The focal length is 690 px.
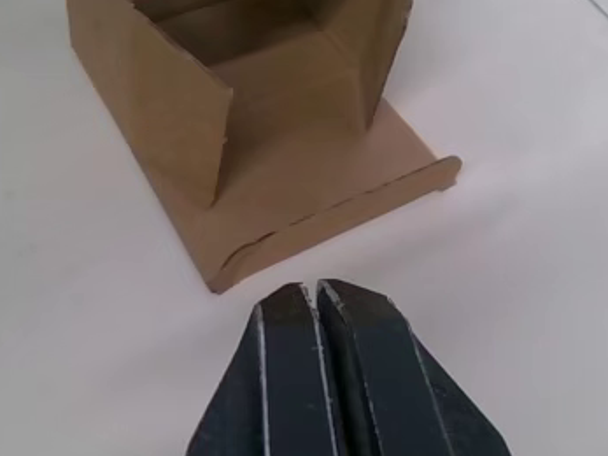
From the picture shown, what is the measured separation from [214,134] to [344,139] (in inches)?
2.74

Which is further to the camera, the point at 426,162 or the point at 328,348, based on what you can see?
the point at 426,162

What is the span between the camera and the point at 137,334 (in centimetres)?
22.1

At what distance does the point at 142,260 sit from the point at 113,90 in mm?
72

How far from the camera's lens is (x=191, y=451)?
0.064 meters

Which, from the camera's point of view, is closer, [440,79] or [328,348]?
[328,348]

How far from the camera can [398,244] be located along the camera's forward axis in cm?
25.5

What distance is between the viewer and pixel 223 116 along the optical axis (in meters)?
0.217

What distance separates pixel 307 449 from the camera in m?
0.061

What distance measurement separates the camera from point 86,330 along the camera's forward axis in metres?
0.219

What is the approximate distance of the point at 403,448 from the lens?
0.204 ft

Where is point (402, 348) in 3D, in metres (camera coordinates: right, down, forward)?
(0.010, 0.013, 0.074)

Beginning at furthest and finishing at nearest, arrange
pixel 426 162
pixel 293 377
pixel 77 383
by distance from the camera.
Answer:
pixel 426 162 > pixel 77 383 > pixel 293 377

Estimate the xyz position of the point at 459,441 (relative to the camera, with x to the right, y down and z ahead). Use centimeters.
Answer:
(1.5, 2.0, 6.5)

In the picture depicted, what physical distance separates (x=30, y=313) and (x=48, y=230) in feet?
0.109

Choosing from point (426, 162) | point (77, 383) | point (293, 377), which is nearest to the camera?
point (293, 377)

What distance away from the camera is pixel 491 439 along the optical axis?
6.7 cm

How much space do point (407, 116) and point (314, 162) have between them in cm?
5.0

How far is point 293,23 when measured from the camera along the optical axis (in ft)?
1.013

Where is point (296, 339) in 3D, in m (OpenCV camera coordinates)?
(-0.001, 0.012, 0.074)

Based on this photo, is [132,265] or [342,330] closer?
[342,330]

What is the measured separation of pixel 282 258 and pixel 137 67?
8.4cm

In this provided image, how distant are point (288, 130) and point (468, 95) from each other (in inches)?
3.25
